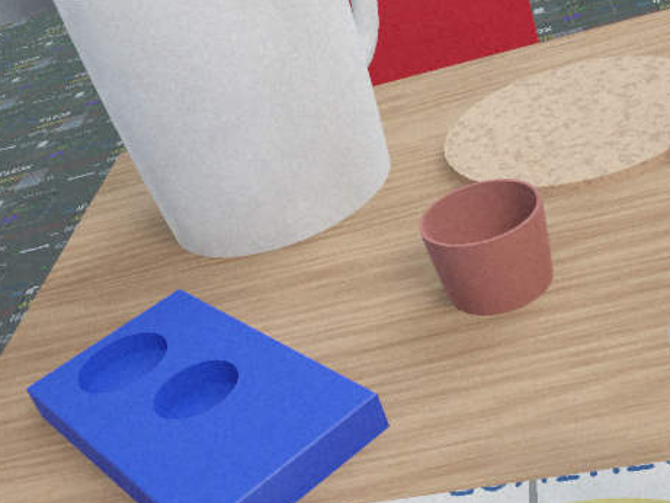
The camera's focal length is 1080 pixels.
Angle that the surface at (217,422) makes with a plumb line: 90°
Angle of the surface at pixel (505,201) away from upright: 4°
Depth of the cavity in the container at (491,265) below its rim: 2.1 cm
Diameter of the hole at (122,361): 2.7 cm
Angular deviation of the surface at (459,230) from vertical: 5°
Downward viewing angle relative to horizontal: 28°
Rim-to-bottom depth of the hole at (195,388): 0.8 cm
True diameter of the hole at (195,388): 2.3 cm
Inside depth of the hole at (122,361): 0.6 cm
